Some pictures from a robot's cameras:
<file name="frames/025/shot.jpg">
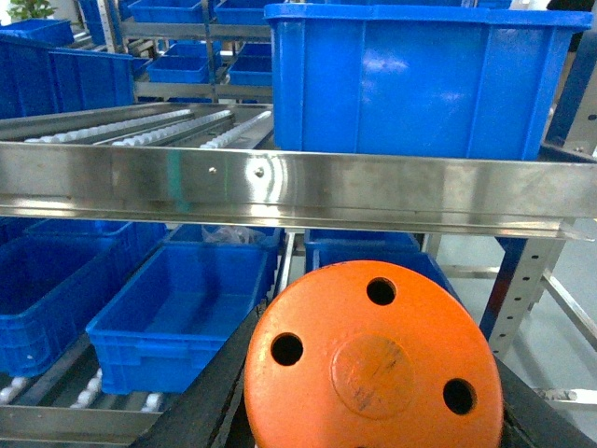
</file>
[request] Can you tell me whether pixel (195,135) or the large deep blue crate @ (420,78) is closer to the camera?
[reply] large deep blue crate @ (420,78)
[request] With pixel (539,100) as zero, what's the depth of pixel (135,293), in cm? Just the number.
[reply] 49.5
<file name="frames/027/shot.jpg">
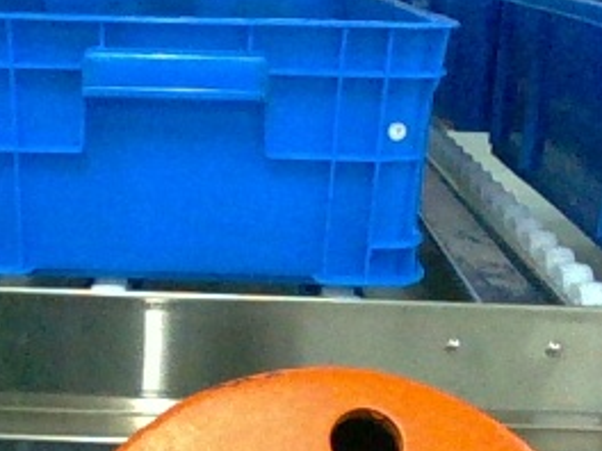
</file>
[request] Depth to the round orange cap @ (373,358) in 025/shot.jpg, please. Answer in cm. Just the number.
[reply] 6.4
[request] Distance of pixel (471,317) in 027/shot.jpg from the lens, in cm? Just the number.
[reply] 53.6
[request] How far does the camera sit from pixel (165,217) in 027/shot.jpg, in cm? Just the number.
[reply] 56.0
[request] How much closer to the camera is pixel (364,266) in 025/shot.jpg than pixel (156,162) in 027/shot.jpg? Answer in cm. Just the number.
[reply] 47.3
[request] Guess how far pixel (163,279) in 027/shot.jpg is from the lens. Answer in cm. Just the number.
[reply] 58.9
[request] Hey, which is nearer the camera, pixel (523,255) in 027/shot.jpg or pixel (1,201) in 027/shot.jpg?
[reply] pixel (1,201) in 027/shot.jpg
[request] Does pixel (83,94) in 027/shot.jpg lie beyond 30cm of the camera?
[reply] Yes
